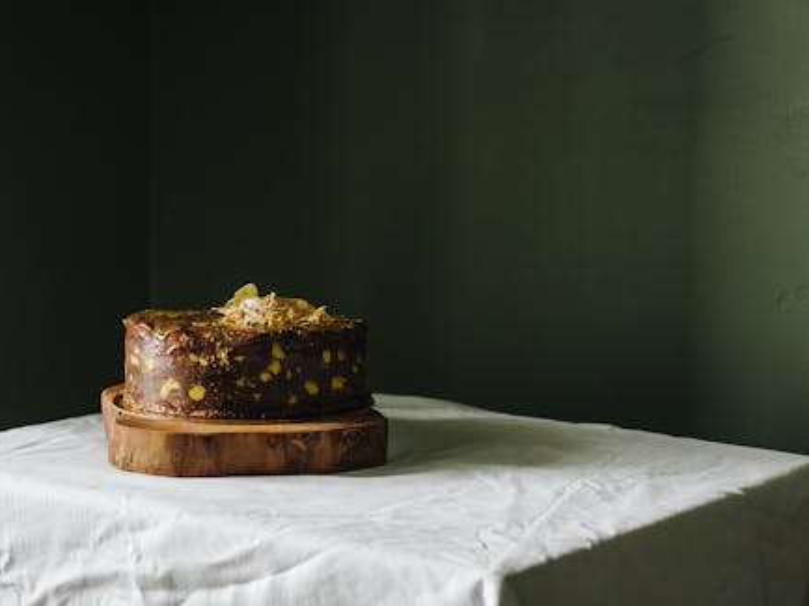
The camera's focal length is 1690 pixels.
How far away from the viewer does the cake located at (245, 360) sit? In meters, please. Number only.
1.391
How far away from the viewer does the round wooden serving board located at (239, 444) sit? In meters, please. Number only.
1.354
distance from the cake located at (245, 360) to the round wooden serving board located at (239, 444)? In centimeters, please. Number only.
7.5
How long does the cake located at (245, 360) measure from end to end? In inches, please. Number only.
7.8
